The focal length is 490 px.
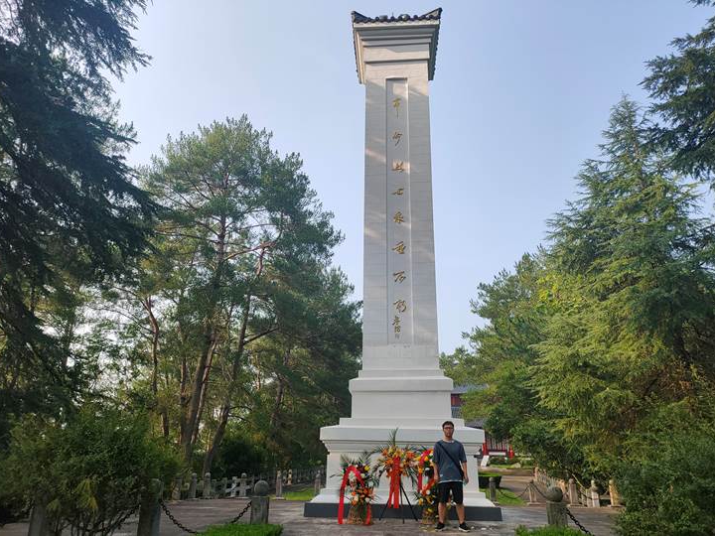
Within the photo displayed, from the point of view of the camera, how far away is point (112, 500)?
4.79m

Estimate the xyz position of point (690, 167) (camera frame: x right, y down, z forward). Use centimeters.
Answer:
(702, -212, 1023)

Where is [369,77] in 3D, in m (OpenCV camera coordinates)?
(0.29, -4.40, 11.31)

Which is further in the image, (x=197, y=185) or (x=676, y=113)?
(x=197, y=185)

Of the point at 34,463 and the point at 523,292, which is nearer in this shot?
the point at 34,463

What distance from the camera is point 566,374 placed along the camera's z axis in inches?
485

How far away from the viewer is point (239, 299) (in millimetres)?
15758

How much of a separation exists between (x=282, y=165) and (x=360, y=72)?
22.3ft

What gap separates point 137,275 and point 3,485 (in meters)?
5.65

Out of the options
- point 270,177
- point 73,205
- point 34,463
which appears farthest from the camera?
point 270,177

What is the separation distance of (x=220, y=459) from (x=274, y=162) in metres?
12.0

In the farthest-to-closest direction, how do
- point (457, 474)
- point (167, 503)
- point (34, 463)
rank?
1. point (167, 503)
2. point (457, 474)
3. point (34, 463)

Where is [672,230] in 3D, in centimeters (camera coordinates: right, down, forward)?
(673, -80, 1036)

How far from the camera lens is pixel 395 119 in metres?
11.0

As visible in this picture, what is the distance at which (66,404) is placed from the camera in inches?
318

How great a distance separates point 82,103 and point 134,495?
267 inches

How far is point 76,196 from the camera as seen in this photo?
327 inches

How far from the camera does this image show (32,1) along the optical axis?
26.3 ft

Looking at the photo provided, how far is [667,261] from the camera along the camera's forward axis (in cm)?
1028

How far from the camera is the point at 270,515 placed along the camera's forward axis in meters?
8.03

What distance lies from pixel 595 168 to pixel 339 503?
42.1ft

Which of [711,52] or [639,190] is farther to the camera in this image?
[639,190]

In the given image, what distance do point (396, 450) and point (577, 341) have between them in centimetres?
692
